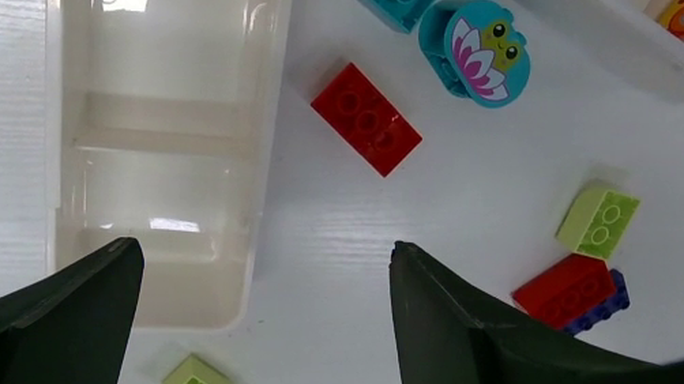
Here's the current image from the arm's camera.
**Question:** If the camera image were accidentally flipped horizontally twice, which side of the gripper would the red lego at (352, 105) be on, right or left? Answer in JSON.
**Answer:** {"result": "right"}

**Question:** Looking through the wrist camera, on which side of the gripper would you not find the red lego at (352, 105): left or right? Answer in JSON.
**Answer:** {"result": "left"}

